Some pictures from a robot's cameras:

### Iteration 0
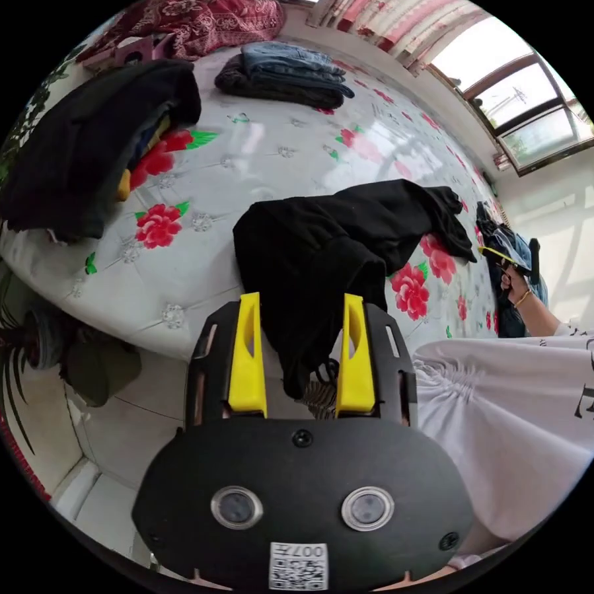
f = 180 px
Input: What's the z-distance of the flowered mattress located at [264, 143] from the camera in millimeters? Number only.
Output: 392

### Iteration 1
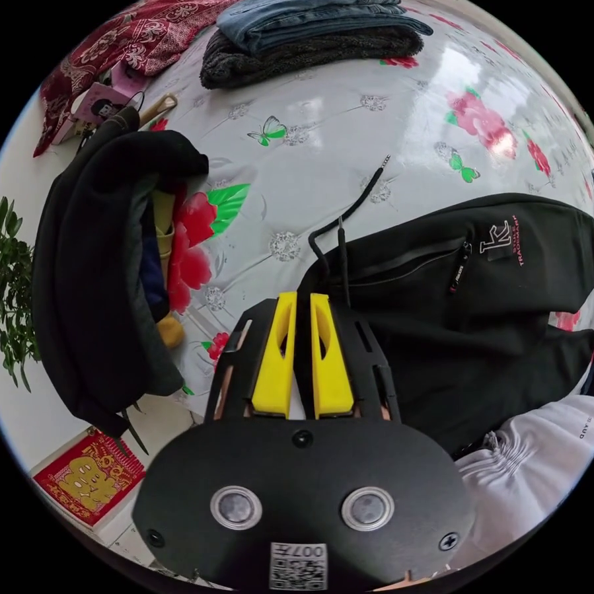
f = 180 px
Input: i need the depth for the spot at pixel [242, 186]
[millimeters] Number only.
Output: 260
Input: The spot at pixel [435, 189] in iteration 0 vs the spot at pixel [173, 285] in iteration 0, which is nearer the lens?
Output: spot at pixel [173, 285] in iteration 0

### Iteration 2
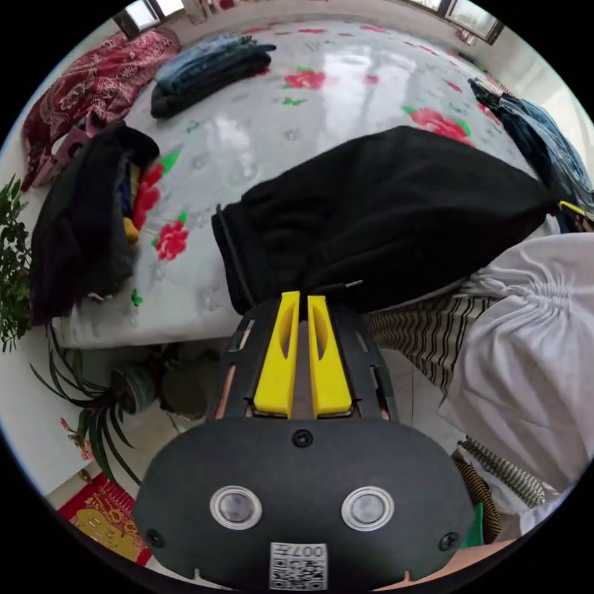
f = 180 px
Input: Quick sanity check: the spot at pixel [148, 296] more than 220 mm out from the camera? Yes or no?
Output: yes
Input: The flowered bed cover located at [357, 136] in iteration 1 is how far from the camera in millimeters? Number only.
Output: 209
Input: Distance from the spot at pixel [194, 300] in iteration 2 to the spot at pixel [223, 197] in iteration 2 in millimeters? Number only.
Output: 234
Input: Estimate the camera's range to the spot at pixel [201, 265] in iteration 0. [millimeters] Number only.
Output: 310
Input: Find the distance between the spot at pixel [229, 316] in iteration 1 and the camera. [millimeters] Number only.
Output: 301
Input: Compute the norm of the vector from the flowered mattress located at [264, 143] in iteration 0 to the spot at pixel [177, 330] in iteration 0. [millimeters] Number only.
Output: 493
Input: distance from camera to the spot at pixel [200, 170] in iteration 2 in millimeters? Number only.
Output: 371
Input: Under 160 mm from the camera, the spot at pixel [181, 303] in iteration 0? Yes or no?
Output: no
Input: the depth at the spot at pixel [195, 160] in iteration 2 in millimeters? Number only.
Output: 373
